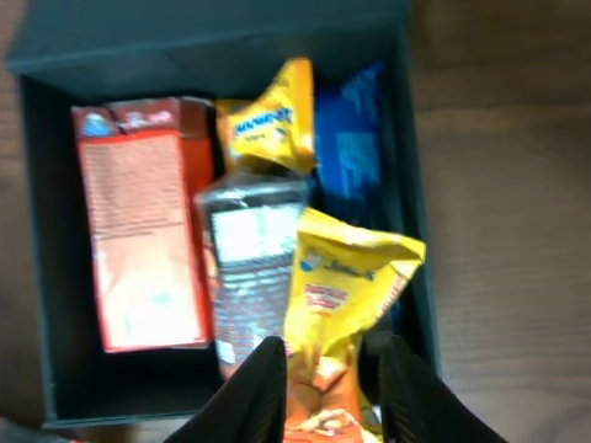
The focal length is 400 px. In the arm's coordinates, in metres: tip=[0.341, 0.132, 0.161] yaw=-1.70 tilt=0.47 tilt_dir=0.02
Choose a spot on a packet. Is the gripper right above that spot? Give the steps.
Packet: at (345, 289)
Where the gripper would land: (343, 303)
Offset right in the image: about 0.001 m
Offset up in the image: about 0.006 m
Image right, in the arm's axes = (cos(yaw), sin(yaw)) = (cos(-1.70), sin(-1.70)) = (-0.129, -0.992)
Image up, in the arm's axes = (-sin(yaw), cos(yaw)) = (0.992, -0.129)
Move = offset right * image right + offset up * image up = 0.001 * (-0.129, -0.992) + 0.006 * (0.992, -0.129) = (0.006, -0.002) m
Goal = tip + move = (0.341, 0.132) + (0.006, -0.002) = (0.347, 0.130) m
Distance to move = sqrt(0.006^2 + (-0.002)^2) = 0.006 m
Lined up (within 0.02 m)? 0.006 < 0.02, so yes
